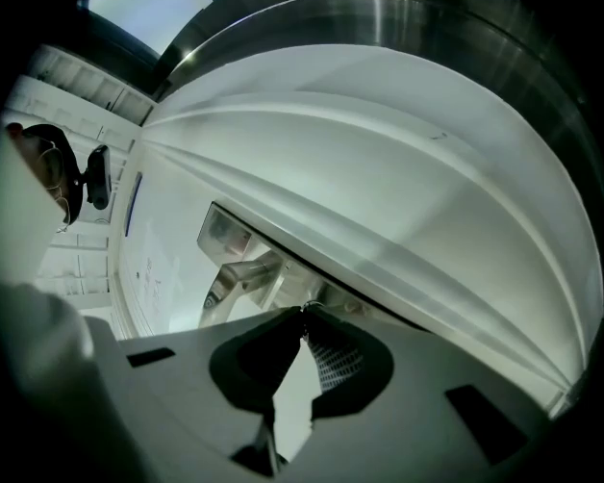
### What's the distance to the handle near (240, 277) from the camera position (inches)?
about 4.2 inches

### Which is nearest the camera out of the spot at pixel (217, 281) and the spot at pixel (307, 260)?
the spot at pixel (217, 281)

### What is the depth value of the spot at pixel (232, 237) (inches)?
about 6.5 inches

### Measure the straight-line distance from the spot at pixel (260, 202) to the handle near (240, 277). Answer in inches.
about 2.6 inches

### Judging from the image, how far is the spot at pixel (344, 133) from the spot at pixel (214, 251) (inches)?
about 7.7 inches

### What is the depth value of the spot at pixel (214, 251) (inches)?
about 7.0 inches

